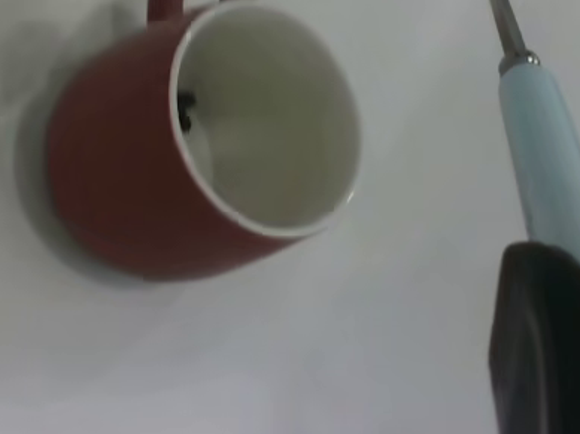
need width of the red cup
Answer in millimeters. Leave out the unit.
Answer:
112
